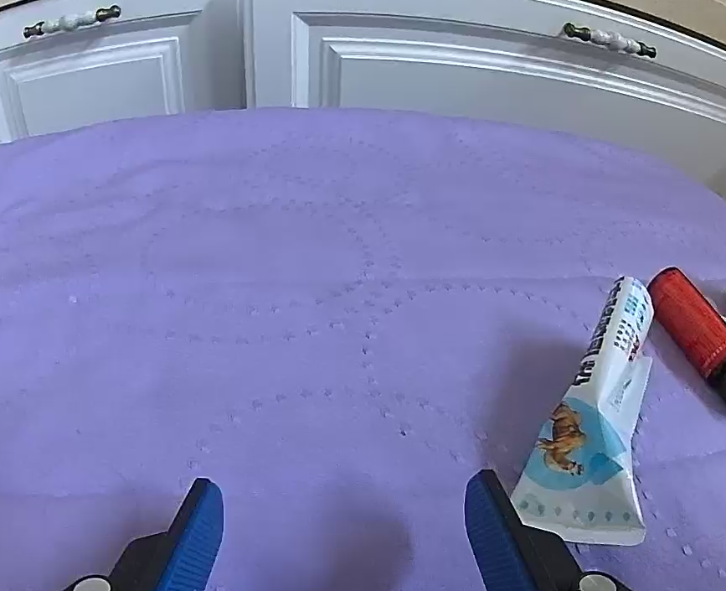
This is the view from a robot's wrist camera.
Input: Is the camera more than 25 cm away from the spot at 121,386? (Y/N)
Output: N
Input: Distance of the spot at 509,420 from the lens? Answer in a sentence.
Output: Measured from the camera, the spot at 509,420 is 16.1 cm away.
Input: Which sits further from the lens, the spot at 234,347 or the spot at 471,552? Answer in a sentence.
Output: Of the spot at 471,552 and the spot at 234,347, the camera is farther from the spot at 234,347.
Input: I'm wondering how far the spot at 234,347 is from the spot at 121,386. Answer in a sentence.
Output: The direct distance between the spot at 121,386 and the spot at 234,347 works out to 4.2 cm.
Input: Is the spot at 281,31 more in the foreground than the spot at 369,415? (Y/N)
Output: N
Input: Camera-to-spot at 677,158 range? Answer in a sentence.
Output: Relative to the camera, the spot at 677,158 sits at a depth of 59.7 cm.
